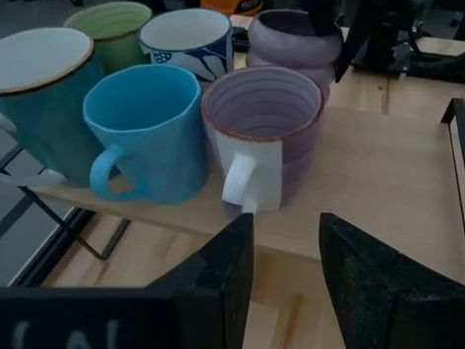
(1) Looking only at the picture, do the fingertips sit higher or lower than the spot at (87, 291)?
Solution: Higher.
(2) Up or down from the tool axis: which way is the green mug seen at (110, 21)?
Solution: Up.
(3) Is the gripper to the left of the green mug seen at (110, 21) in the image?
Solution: No.
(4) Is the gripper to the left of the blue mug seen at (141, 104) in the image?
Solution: No.
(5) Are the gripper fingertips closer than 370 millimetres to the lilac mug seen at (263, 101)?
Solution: Yes.
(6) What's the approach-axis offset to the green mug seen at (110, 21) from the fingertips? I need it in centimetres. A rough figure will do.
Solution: 24 centimetres.
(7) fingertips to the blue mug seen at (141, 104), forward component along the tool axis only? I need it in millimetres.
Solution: 184 millimetres.
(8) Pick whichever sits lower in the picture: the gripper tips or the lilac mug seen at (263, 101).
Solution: The gripper tips.
